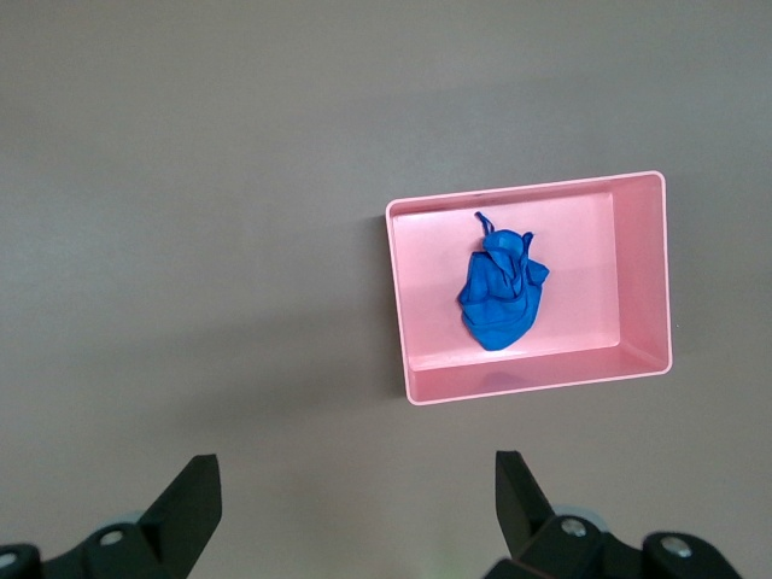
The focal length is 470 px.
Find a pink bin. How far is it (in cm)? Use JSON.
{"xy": [601, 328], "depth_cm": 65.9}
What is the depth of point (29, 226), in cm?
61.8
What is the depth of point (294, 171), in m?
0.618
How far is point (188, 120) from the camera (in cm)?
60.5
